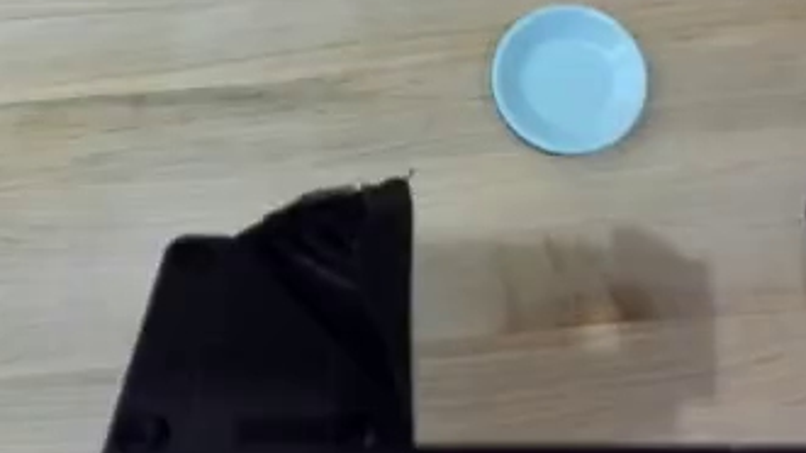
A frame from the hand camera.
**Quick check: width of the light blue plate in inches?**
The light blue plate is approximately 3.2 in in width.

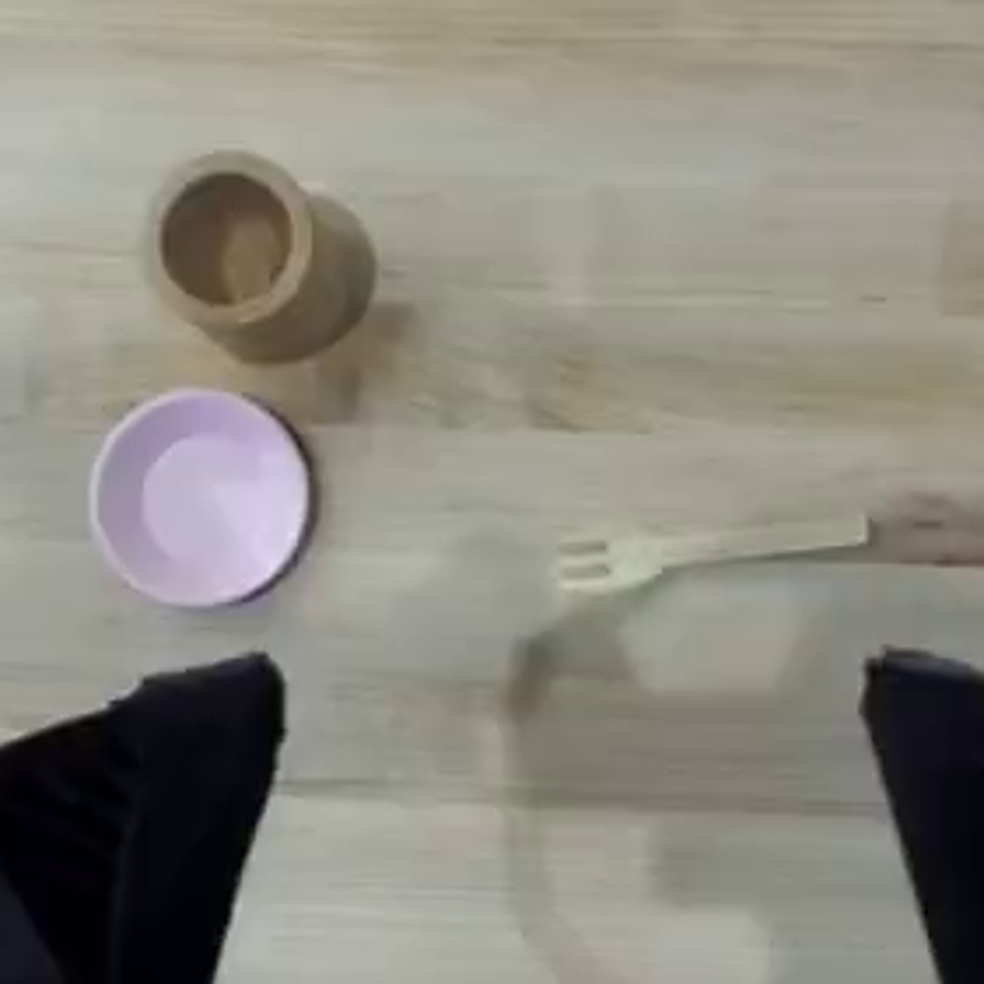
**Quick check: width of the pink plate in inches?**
The pink plate is approximately 3.2 in in width.

